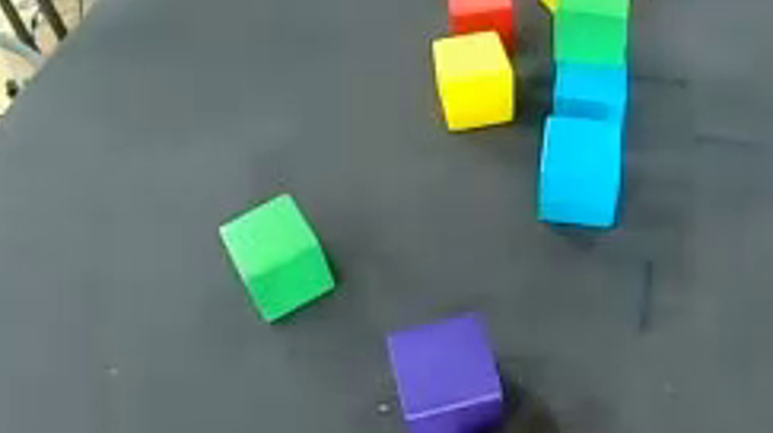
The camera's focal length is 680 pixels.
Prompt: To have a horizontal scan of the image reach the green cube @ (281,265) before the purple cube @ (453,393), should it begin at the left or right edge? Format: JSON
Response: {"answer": "left"}

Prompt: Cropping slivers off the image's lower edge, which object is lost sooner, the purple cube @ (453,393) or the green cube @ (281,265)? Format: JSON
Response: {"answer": "the purple cube"}

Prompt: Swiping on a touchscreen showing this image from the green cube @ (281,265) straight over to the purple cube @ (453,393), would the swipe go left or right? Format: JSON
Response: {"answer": "right"}

